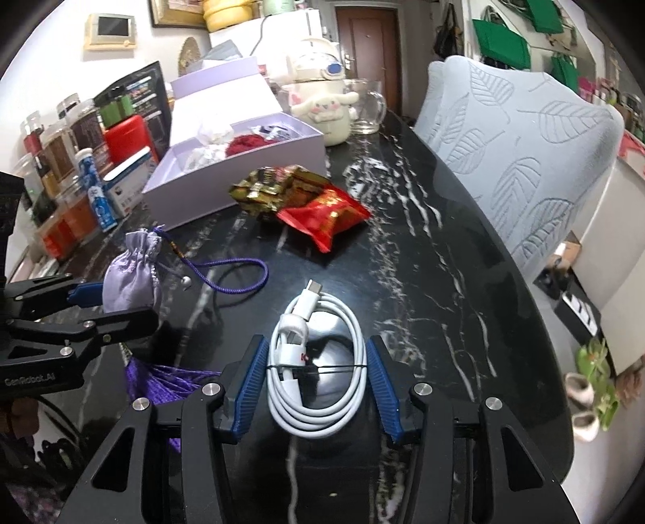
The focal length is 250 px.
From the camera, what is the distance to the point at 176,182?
22.8 centimetres

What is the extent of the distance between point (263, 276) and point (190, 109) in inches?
18.94

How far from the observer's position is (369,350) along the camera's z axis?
0.112m

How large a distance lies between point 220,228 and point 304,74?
263 millimetres

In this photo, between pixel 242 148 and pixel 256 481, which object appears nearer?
pixel 256 481

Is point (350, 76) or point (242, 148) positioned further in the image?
point (350, 76)

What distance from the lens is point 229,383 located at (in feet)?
0.265

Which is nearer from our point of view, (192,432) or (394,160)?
(192,432)

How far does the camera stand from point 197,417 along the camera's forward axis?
6.1 cm

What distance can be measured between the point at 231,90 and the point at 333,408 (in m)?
0.616

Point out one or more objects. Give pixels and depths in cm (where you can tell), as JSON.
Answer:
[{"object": "pouch", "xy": [133, 278], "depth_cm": 12.1}, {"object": "coiled white charging cable", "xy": [292, 331]}]

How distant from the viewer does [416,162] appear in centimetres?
31.3

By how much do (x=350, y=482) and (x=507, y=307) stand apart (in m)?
0.158

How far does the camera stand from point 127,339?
0.109m

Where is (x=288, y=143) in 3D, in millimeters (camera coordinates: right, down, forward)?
(-32, -146, 247)

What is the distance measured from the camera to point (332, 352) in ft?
0.471

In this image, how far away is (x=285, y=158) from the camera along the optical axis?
10.13 inches

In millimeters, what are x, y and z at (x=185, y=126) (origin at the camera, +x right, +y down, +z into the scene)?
(-264, -297, 379)
